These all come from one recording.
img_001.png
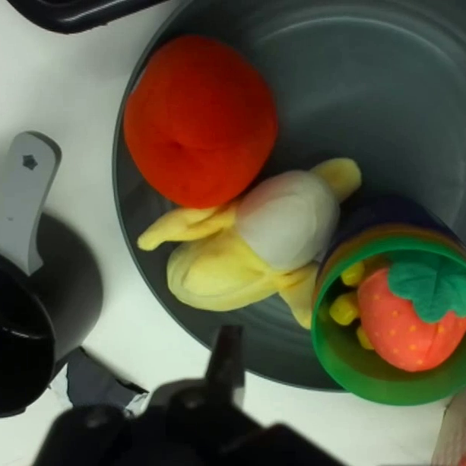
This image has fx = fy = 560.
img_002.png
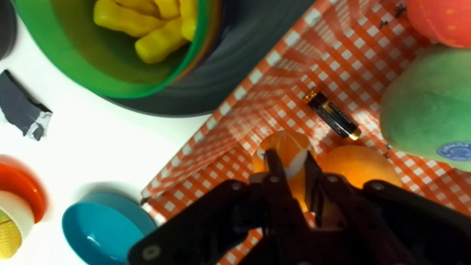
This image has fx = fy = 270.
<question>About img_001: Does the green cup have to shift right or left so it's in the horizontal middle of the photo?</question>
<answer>left</answer>
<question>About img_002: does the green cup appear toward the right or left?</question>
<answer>left</answer>
